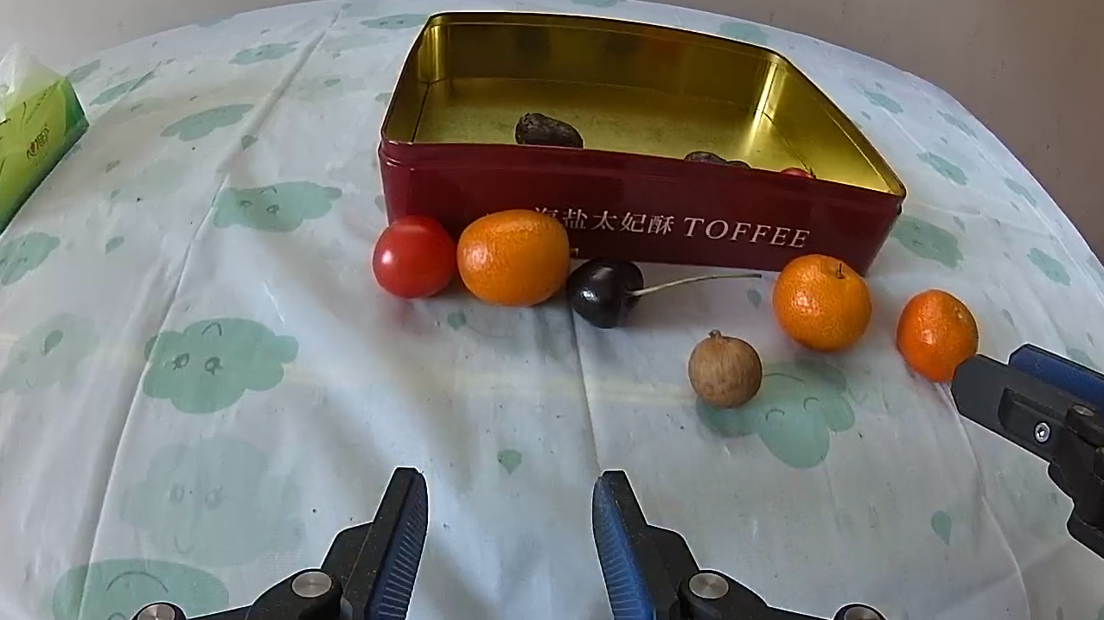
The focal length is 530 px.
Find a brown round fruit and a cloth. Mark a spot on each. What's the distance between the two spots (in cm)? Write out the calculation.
Brown round fruit: at (722, 366), depth ~ 16.1 cm
Cloth: at (93, 414), depth ~ 15.7 cm
Gap across the image ~ 22.9 cm
Depth gap = 16.1 - 15.7 = 0.4 cm
Total distance = sqrt(gap across the image**2 + depth gap**2) = sqrt(22.9**2 + 0.4**2) = 22.9 cm
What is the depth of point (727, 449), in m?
0.16
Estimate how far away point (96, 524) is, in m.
0.13
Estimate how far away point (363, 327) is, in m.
0.19
